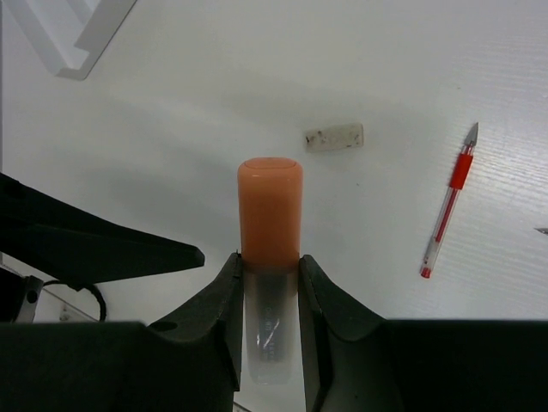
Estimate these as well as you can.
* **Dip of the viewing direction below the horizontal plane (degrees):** 64 degrees
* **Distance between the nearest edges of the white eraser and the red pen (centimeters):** 8 cm
